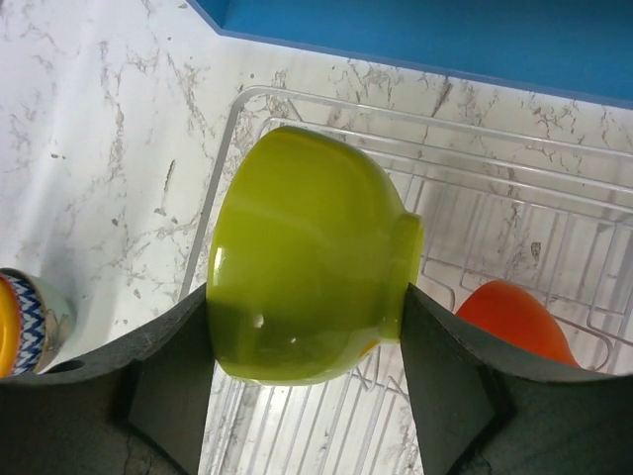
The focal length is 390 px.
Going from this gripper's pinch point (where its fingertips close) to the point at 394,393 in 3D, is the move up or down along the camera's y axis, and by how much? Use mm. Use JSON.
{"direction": "down", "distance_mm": 111}

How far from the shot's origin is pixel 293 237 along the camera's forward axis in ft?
0.39

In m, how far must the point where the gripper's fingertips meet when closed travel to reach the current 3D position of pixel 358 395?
0.23

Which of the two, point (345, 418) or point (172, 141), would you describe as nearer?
point (345, 418)

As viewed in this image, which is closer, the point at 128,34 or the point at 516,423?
the point at 516,423

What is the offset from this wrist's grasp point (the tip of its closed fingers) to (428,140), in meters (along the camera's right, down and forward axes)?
(0.101, -0.106, 0.186)

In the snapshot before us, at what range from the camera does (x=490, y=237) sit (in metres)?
0.31

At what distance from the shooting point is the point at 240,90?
0.39m

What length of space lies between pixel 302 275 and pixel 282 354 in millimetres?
27

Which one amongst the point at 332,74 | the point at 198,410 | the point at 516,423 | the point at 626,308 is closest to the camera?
the point at 516,423

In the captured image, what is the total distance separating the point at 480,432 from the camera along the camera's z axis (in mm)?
74

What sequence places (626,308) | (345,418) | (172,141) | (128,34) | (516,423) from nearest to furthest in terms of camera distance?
(516,423) < (626,308) < (345,418) < (172,141) < (128,34)

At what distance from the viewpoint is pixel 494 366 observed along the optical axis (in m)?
0.07

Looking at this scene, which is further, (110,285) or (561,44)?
(110,285)

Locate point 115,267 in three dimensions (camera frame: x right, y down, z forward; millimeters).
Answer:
(-221, 32, 426)

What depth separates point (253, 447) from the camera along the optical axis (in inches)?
14.30

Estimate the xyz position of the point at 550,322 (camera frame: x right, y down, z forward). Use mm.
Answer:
(133, 47, 216)

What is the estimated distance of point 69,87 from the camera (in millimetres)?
464

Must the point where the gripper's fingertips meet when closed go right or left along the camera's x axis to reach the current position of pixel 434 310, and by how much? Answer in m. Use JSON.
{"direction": "right", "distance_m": 0.036}

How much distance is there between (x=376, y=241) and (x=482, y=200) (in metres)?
0.23

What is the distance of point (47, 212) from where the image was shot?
46.1 centimetres

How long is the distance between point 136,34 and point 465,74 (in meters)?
0.36

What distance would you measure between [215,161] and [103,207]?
150mm

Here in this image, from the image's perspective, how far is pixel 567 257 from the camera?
0.974 ft

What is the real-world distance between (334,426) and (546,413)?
322mm

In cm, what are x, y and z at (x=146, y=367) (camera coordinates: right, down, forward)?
(-3.4, 2.6, 7.8)

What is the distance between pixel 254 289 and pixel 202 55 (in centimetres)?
37.3
